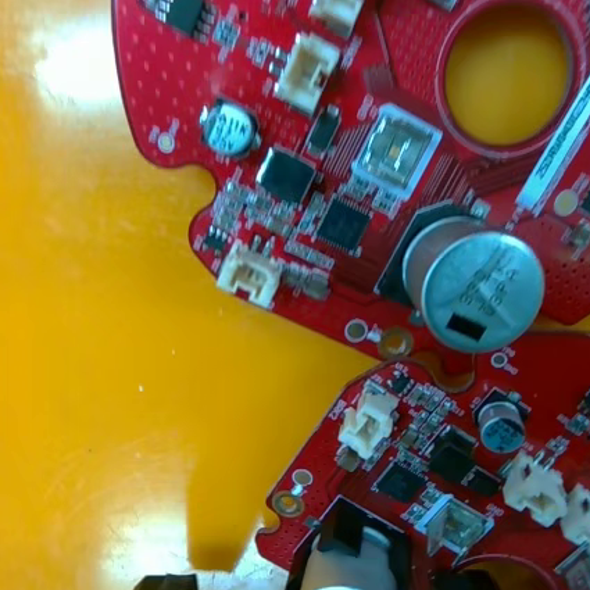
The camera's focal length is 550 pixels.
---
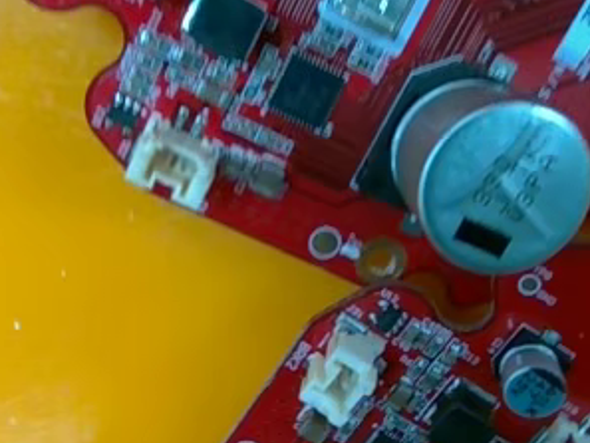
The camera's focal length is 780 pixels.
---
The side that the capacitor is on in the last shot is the right.
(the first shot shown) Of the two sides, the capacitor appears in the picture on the right.
